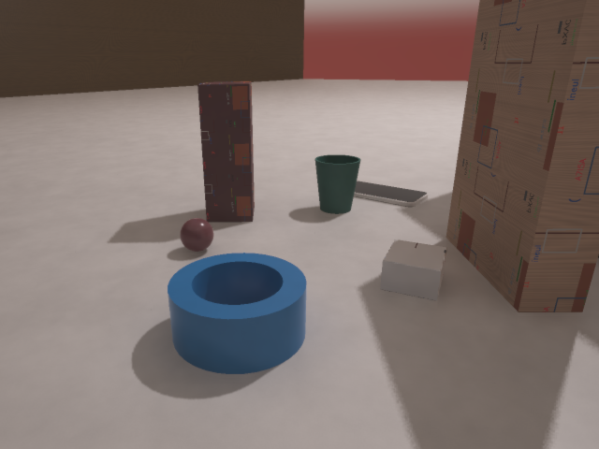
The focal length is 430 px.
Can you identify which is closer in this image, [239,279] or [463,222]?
[239,279]

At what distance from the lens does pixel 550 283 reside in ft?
1.332

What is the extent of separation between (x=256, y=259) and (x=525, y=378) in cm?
22.8

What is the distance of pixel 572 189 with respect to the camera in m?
0.375

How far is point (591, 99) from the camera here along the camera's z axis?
0.350 meters

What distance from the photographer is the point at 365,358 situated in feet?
1.130

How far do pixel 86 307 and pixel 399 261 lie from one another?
307 mm

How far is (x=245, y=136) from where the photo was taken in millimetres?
586

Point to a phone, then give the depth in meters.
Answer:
[389,194], 0.742 meters

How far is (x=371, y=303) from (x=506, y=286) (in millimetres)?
131

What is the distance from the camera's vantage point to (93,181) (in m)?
0.835

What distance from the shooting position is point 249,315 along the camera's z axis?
30.9cm

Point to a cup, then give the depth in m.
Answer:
(336, 181), 0.643 m

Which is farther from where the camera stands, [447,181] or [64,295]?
[447,181]

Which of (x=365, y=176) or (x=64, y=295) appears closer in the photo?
(x=64, y=295)

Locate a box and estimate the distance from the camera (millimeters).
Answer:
(414, 269), 428 millimeters

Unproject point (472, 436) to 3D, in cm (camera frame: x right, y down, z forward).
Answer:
(10.6, 13.1, 27.8)

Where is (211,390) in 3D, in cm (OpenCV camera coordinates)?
(-6.3, 11.8, 30.4)

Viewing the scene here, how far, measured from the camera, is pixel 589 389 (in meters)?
0.322

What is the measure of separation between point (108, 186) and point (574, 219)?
28.83 inches
